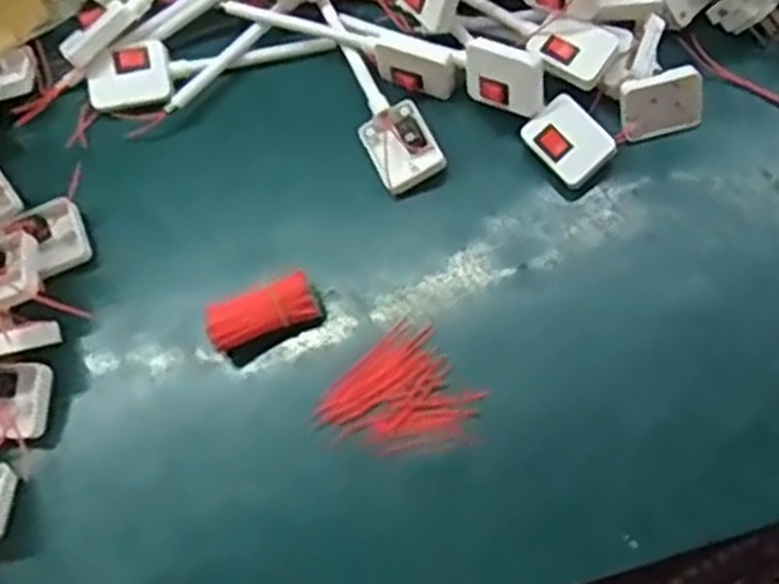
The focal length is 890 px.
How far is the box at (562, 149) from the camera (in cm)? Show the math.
Edges: (534, 116), (595, 177)
Real size ≈ 5.1 cm
Size in the image = √((595 − 534)² + (177 − 116)²) = 86 px
Distance from the camera = focal length × real size ÷ size in the image = 890 × 5.1 ÷ 86 = 52.8 cm
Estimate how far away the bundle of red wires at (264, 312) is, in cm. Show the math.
Edges: (207, 336), (316, 292)
Real size ≈ 6.4 cm
Size in the image = √((316 − 207)² + (336 − 292)²) = 118 px
Distance from the camera = focal length × real size ÷ size in the image = 890 × 6.4 ÷ 118 = 48.3 cm
